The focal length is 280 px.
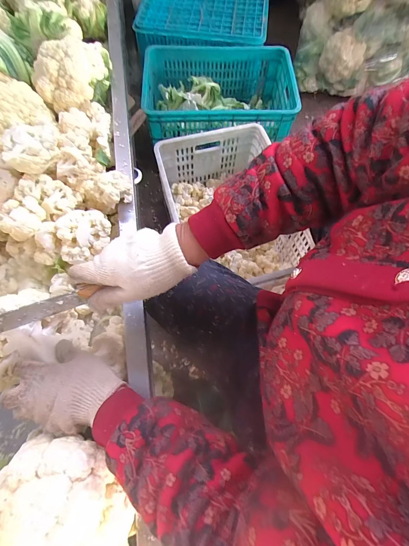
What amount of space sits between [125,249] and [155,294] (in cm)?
6.5

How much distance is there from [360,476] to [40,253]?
50.8cm

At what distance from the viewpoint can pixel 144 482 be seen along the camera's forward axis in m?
0.28

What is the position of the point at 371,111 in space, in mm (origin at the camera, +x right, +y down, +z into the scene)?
(156, -151, 261)

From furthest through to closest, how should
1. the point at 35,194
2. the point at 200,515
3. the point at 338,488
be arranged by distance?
the point at 35,194
the point at 200,515
the point at 338,488

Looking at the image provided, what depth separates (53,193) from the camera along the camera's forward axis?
1.652ft

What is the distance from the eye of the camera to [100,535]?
317mm

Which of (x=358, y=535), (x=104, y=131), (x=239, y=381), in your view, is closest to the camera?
(x=358, y=535)

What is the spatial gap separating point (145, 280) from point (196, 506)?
223 millimetres

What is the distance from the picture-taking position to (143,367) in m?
0.43

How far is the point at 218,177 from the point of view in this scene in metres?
1.04

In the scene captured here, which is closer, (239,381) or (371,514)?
(371,514)

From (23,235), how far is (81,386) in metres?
0.27

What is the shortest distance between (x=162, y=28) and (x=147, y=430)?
4.478ft

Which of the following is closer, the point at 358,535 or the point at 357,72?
the point at 358,535

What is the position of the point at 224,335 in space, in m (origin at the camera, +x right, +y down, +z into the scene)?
(0.030, 0.095, 0.425)

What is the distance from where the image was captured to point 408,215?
193 mm

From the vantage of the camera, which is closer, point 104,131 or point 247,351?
point 247,351

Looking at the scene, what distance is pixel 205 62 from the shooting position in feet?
3.46

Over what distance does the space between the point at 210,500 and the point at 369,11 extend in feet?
5.41

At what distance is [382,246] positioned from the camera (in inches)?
8.51

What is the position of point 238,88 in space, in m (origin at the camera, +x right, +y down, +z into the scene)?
(0.141, -0.765, 1.159)

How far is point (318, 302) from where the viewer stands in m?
0.22
